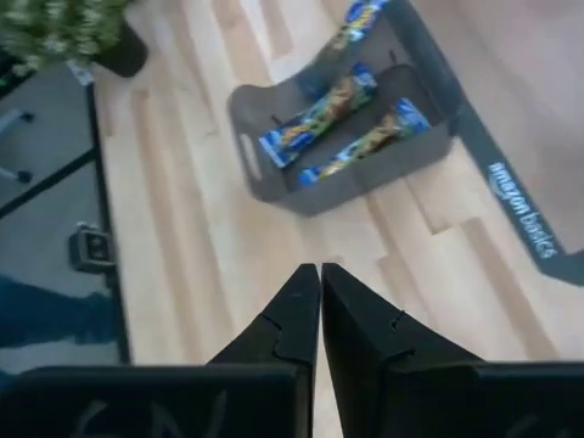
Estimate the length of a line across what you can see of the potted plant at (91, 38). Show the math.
Physical size ≈ 17.3 cm
Edge pixels: (3, 38), (140, 38)
Apparent size = 140 − 3 = 137 px
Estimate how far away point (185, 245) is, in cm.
47.4
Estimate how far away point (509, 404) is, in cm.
3.5
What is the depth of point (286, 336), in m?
0.07
